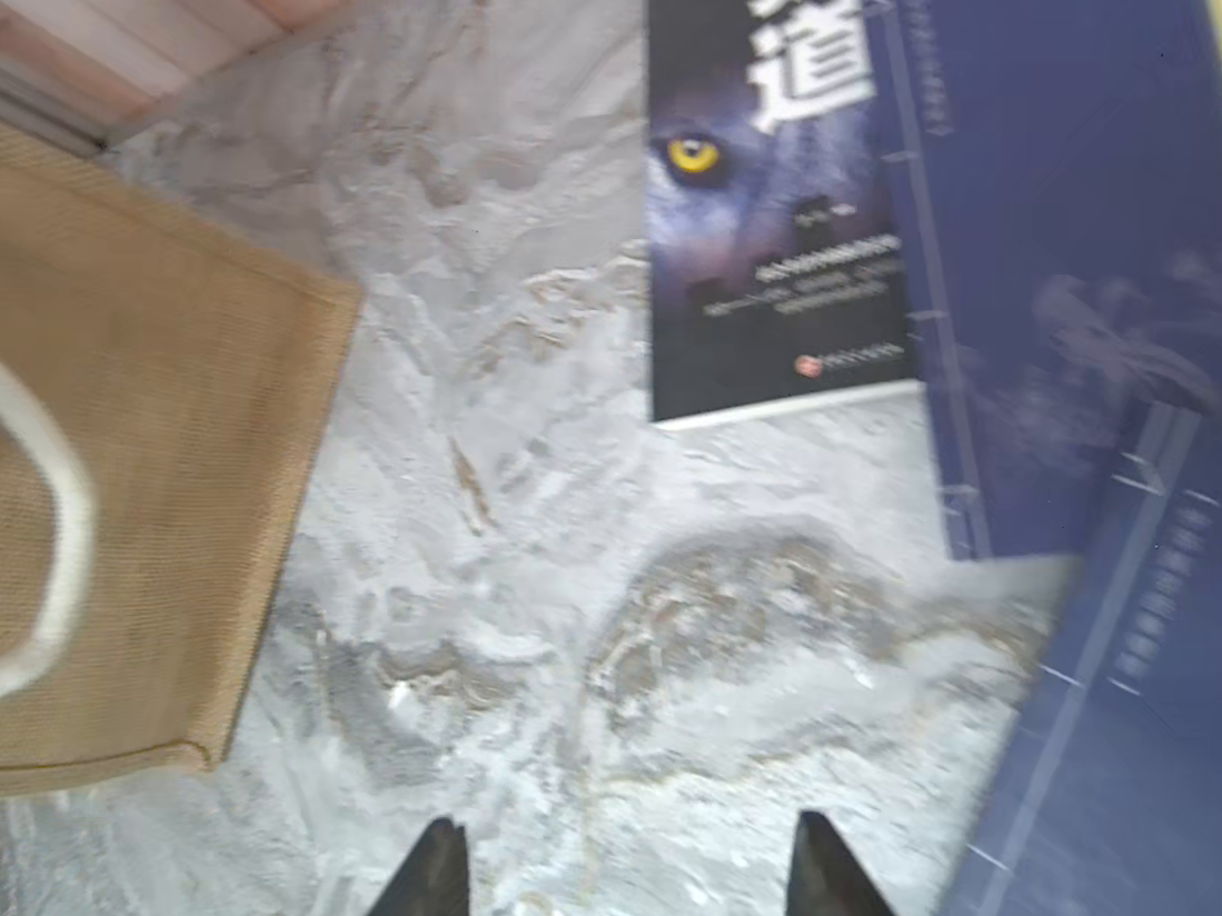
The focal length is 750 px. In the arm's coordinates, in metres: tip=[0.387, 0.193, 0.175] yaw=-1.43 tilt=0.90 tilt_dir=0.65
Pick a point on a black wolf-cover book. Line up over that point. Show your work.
Black wolf-cover book: at (768, 200)
Spot straight below the gripper: (922, 754)
Offset right in the picture ≈ -0.032 m
Offset up in the picture ≈ 0.178 m
Picture right, in the arm's axes = (cos(yaw), sin(yaw)) = (cos(-1.43), sin(-1.43)) = (0.140, -0.990)
Picture up, in the arm's axes = (-sin(yaw), cos(yaw)) = (0.990, 0.140)
Move = offset right × picture right + offset up × picture up = -0.032 × (0.140, -0.990) + 0.178 × (0.990, 0.140) = (0.172, 0.057) m
New position = tip + move = (0.387, 0.193) + (0.172, 0.057) = (0.559, 0.250) m
Distance to move = √(0.172² + 0.057²) = 0.181 m
Lined up before the move (within 0.02 m)? 0.181 ≥ 0.02, so no
